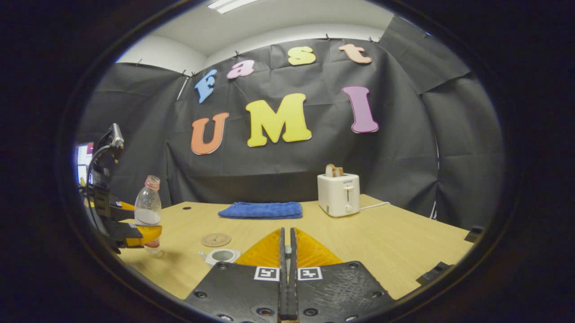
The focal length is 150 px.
Comparing the spot at (398, 158) and the toaster near (338, 194), the smaller distance from the camera belongs to the toaster near (338, 194).
Of the spot at (369, 248) and the spot at (252, 184), nearest the camera position is the spot at (369, 248).
The range from the camera to the folded blue towel near (261, 210) is 55.7 centimetres.
The range from the camera to the spot at (406, 147) is 57.7 centimetres.
The estimated depth of the spot at (398, 132) from the camera is 58.9 centimetres.
